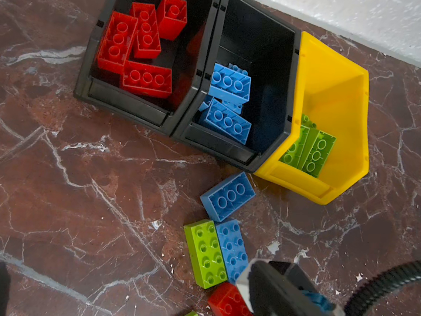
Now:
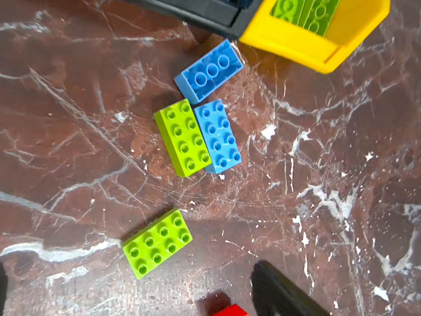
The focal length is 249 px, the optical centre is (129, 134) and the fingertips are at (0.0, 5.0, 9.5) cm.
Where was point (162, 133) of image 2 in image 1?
[188, 244]
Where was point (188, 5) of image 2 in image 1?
[216, 147]
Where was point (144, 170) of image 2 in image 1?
[170, 273]
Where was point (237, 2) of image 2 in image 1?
[253, 147]
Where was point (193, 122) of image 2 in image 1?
[216, 241]
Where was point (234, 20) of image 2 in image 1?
[250, 161]
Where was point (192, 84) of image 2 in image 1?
[215, 205]
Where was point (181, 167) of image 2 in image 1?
[202, 280]
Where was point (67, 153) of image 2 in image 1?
[111, 252]
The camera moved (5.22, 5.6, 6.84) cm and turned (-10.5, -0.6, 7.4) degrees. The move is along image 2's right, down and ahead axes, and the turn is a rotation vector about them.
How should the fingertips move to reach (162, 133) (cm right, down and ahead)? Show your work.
Same point in image 1: (188, 244)
Lens distortion: small, but non-square pixels can throw off triangulation
Depth by eye ≈ 24.6 cm
Right of the camera = (x - centre x) × depth / focal length = (162 - 129) × 24.6 / 249 = 3.3 cm
Down from the camera = (y - centre y) × depth / focal length = (133 - 134) × 24.6 / 249 = -0.1 cm
Offset = (right, down, depth) - fingertips = (3.3, -0.1, 24.6) - (0.0, 5.0, 9.5) = (3.3, -5.1, 15.1) cm
Between the fingers? no
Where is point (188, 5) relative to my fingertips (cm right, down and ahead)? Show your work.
Same point in image 1: (216, 147)
Lens distortion: small, but non-square pixels can throw off triangulation
Depth by eye ≈ 23.0 cm
Right of the camera ≈ 5.5 cm
Down from the camera ≈ -11.2 cm
Offset = (right, down, depth) - fingertips = (5.5, -11.2, 23.0) - (0.0, 5.0, 9.5) = (5.5, -16.2, 13.5) cm
Between the fingers? no
